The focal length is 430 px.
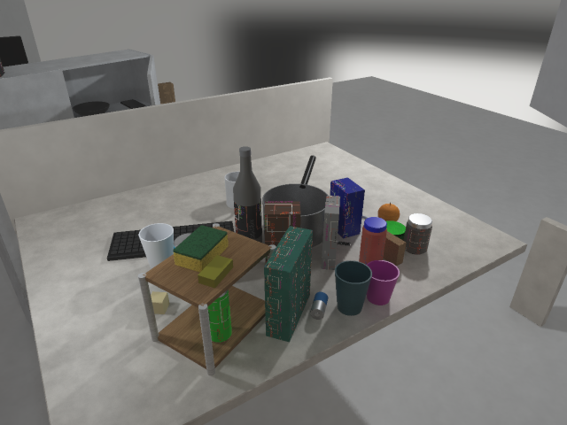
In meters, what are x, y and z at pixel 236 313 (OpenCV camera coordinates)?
(-0.110, 0.237, 0.997)

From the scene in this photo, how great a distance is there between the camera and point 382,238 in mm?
1086

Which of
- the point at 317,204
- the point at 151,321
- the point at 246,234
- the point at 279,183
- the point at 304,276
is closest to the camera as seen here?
the point at 151,321

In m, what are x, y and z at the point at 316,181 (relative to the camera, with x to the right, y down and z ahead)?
(0.126, -0.115, 1.612)

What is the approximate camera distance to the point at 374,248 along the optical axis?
1.097 m

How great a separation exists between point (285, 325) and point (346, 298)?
159mm

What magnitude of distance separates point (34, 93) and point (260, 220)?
117.4 cm

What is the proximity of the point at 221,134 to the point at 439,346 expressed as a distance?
1.461 m

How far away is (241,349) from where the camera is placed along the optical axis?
0.920 m

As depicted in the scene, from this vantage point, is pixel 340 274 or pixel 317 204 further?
pixel 317 204

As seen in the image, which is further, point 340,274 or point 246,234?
point 246,234

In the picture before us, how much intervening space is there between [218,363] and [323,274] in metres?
0.380

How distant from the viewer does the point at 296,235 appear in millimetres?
947

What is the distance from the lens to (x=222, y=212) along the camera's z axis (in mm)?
1419

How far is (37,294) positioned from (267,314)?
60.1cm

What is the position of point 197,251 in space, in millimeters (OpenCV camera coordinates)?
(-173, 79, 856)

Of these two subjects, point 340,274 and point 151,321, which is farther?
point 340,274

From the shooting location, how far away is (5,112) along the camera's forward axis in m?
1.661

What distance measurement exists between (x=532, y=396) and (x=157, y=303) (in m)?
1.732

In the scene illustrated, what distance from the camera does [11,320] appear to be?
7.363ft

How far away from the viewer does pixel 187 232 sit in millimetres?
1282

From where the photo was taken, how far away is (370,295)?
1.031 m

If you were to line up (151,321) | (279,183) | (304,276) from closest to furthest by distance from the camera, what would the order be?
(151,321) < (304,276) < (279,183)
